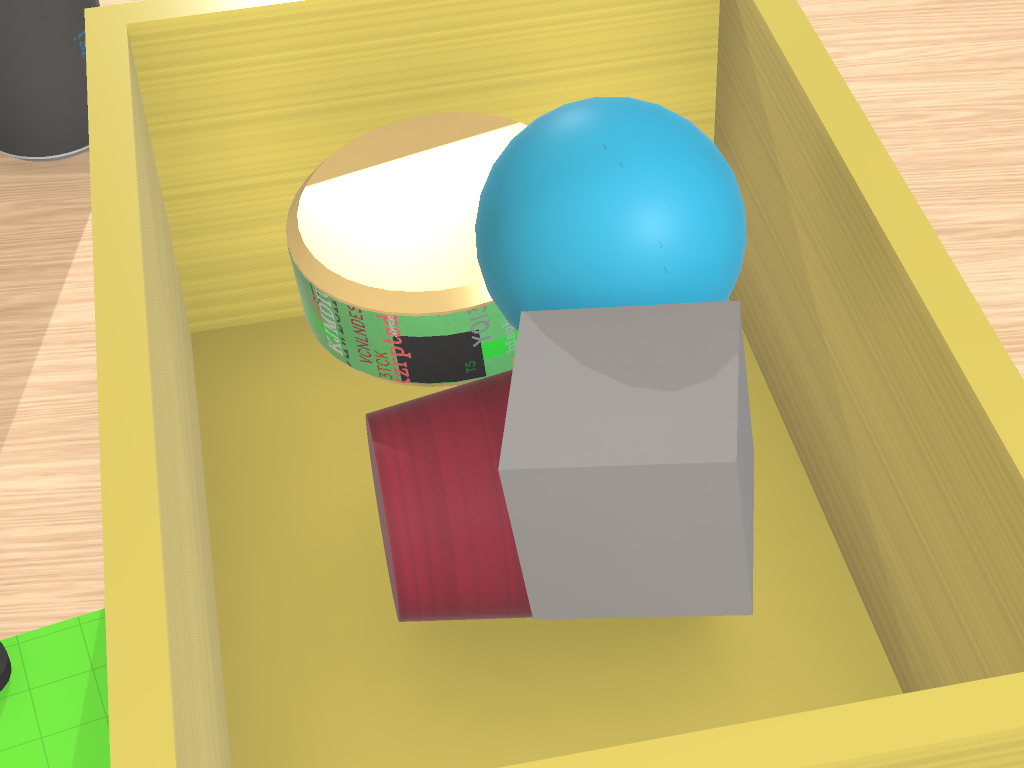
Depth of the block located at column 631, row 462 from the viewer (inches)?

15.1 inches

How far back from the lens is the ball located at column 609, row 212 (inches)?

16.5 inches

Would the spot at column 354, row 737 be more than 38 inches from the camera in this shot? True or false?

false

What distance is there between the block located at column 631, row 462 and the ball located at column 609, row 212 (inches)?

2.6 inches

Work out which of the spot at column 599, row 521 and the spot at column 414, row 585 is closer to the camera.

the spot at column 599, row 521

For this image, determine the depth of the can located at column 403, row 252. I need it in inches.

19.2 inches

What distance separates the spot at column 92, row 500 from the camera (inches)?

21.9 inches

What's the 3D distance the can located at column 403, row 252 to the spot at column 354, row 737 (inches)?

5.1 inches

